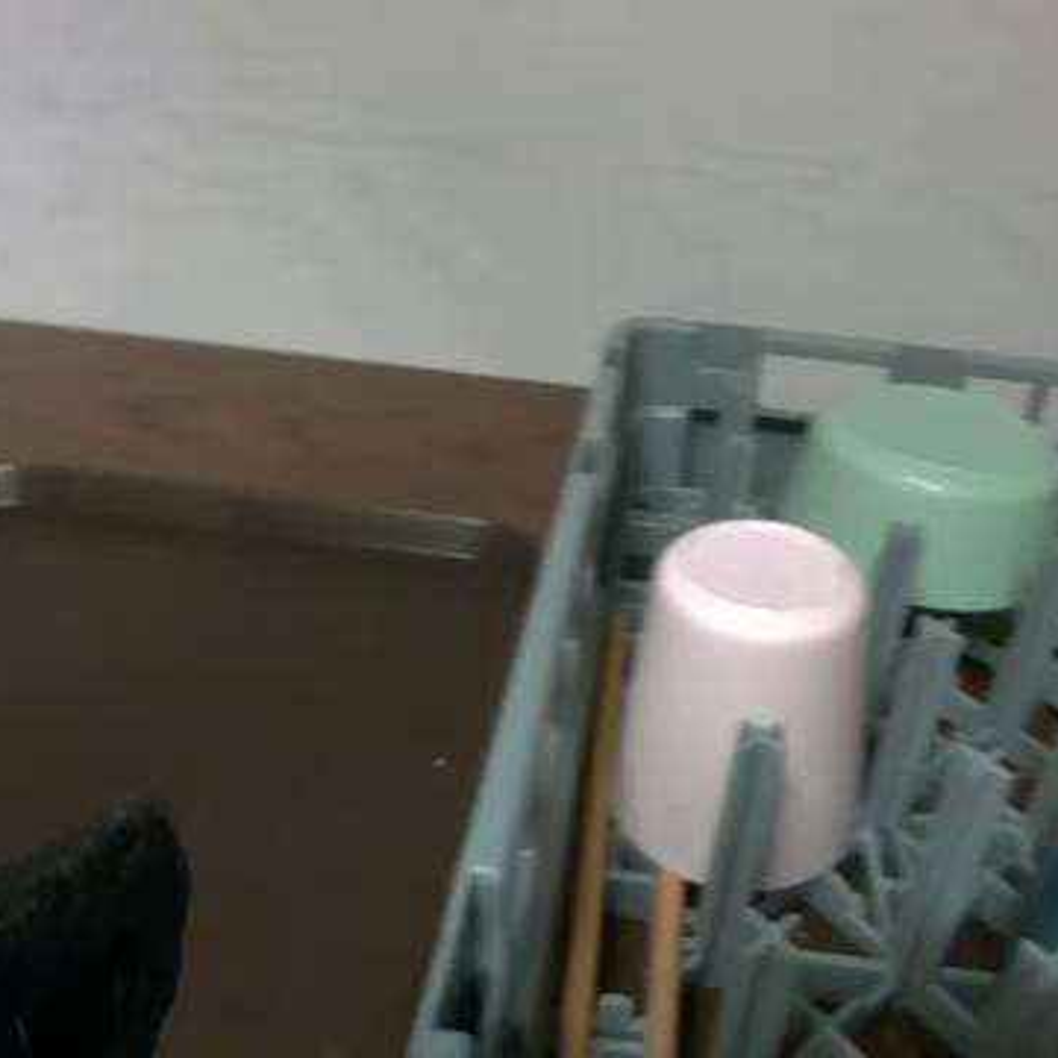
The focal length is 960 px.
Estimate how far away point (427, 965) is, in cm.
26.3
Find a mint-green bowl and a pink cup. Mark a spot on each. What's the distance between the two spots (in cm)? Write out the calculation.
Mint-green bowl: pixel (921, 454), depth ≈ 35.3 cm
Pink cup: pixel (750, 650), depth ≈ 23.7 cm
Gap across the image ≈ 9.6 cm
Depth gap = 35.3 - 23.7 = 11.6 cm
Straight-line distance = √(gap across the image² + depth gap²) = √(9.6² + 11.6²) = 15.1 cm
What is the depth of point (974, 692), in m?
0.378
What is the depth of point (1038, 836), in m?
0.300
